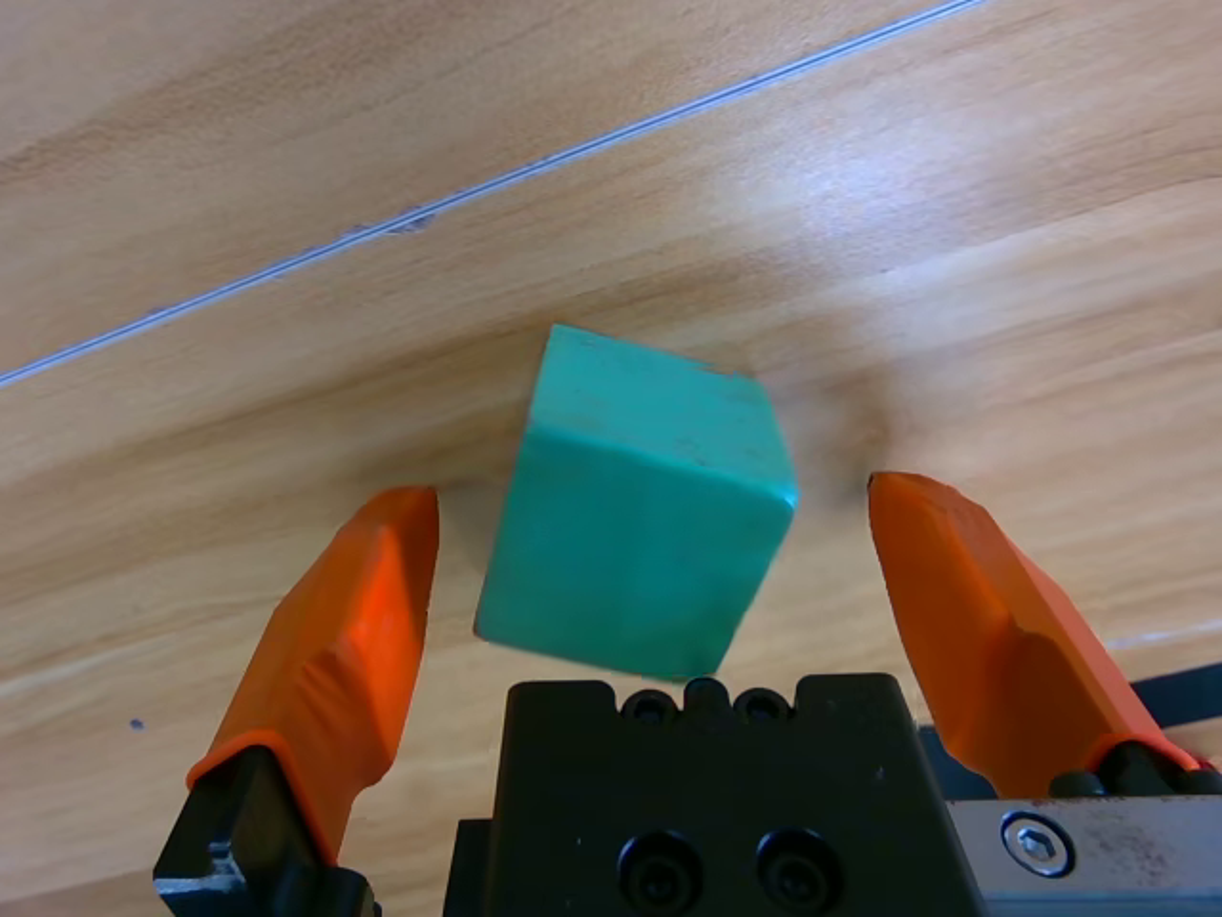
estimated width of the teal-green cube: 39 mm.
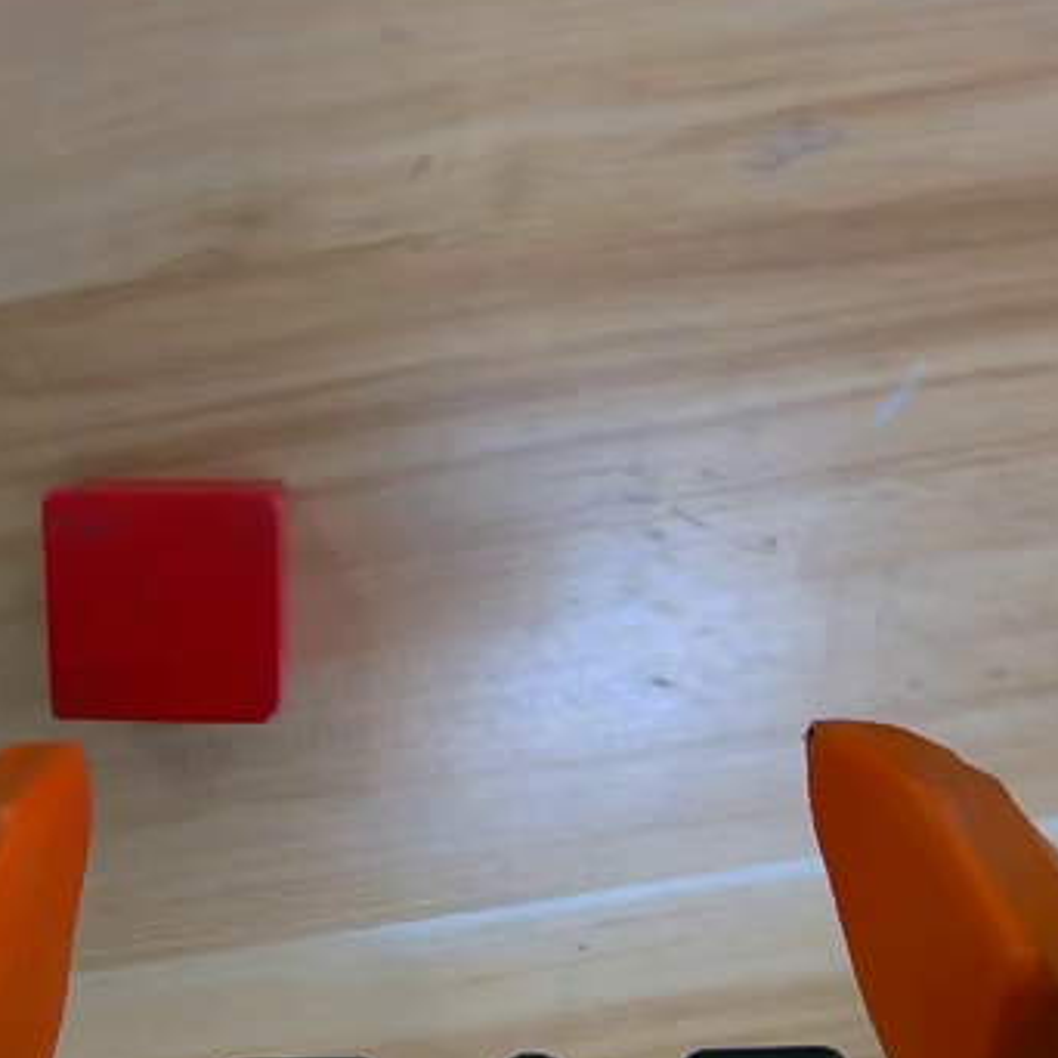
estimated width of the red cube: 41 mm.
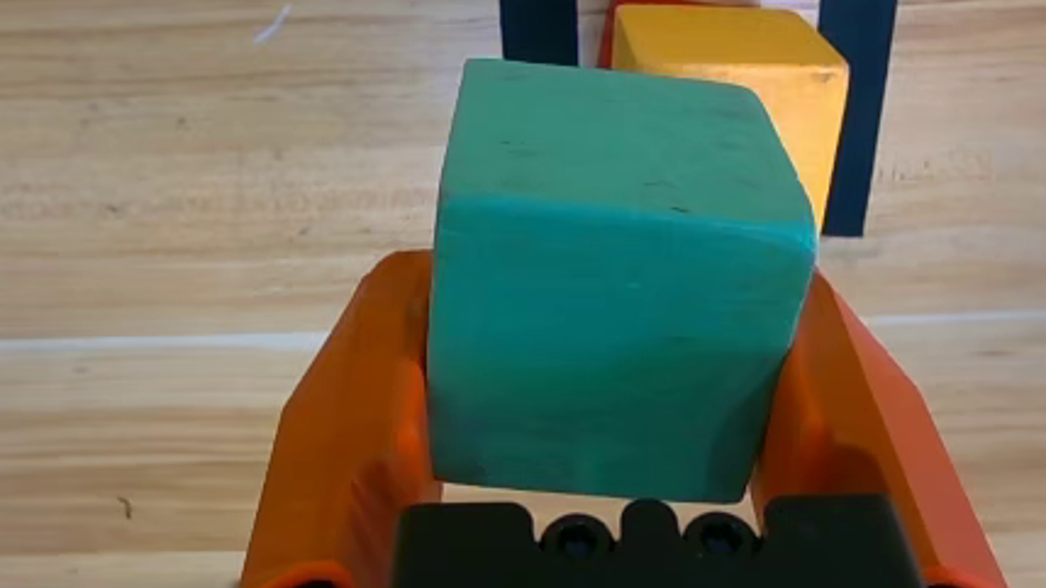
estimated width of the green cube: 41 mm.
